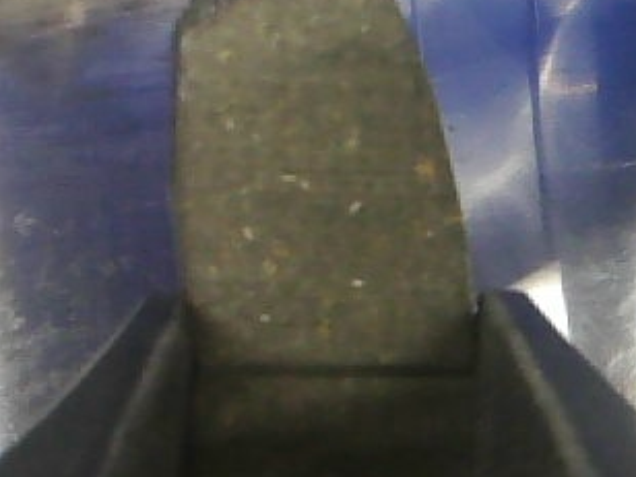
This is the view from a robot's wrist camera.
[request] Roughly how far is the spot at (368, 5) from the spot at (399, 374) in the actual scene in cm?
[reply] 4.1
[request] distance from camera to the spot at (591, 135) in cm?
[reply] 48.2
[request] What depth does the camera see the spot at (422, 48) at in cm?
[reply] 53.4
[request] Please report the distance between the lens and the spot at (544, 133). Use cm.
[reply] 48.3
